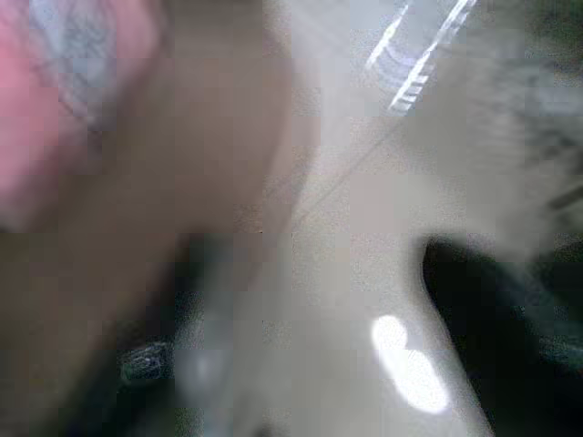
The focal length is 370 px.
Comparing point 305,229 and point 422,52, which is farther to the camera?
point 422,52

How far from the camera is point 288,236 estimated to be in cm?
79.7

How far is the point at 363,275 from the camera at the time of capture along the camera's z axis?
775 millimetres

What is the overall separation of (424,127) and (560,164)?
1.202 ft

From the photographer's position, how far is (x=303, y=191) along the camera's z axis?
0.838 meters

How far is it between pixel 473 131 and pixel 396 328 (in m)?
0.565

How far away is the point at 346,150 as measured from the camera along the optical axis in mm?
891

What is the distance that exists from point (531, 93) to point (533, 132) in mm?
99

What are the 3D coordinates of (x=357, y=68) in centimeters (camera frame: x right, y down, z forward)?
(18.0, -39.7, 100.2)

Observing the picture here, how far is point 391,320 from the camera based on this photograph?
73.9 cm

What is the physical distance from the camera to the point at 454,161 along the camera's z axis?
91.6 centimetres

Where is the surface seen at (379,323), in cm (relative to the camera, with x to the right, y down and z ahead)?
(17.6, 21.6, 73.6)

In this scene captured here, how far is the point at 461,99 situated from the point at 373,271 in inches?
22.39

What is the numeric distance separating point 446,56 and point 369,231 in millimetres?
623

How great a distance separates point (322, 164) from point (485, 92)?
53.8cm

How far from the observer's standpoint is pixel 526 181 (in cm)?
92.2

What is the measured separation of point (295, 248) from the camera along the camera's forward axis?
0.789 meters

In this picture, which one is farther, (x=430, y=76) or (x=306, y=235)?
(x=430, y=76)

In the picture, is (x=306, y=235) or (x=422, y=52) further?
(x=422, y=52)

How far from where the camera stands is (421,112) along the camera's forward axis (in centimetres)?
96.7

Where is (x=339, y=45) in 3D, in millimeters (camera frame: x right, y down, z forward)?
(135, -474, 1029)
